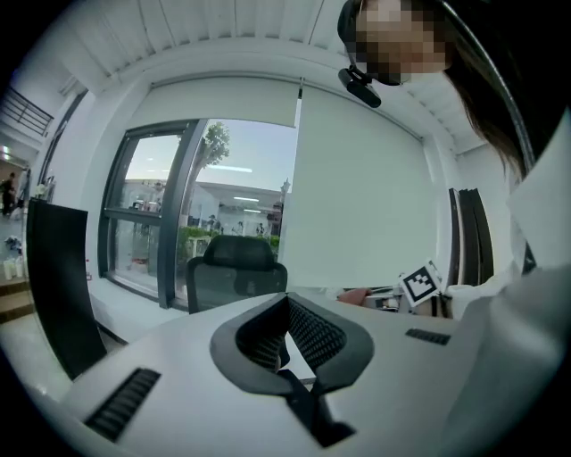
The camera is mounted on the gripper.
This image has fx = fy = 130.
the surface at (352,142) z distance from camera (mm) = 967
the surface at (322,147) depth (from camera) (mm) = 922
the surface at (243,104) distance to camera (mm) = 848
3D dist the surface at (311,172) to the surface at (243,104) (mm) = 817
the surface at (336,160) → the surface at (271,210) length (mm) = 629
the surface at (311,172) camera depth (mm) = 898
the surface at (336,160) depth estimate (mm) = 932
